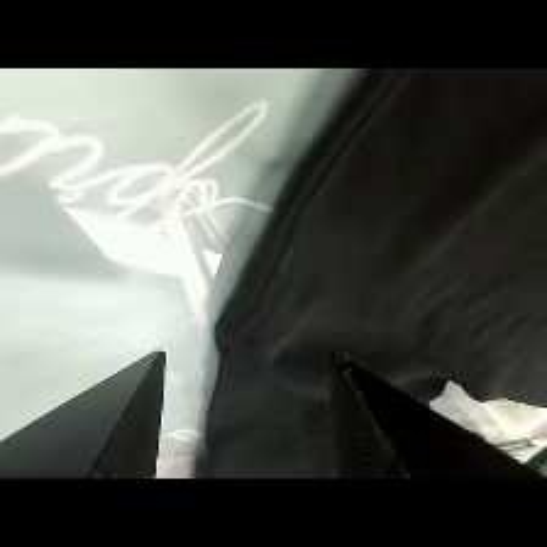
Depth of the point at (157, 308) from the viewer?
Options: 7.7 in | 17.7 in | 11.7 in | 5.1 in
7.7 in
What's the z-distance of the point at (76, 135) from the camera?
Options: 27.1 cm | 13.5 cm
13.5 cm
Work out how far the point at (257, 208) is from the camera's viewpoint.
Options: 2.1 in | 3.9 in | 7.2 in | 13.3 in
7.2 in
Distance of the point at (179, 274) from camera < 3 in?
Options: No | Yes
No
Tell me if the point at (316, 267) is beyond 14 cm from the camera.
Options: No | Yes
Yes
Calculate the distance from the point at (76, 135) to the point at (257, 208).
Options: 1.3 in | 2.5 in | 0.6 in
2.5 in
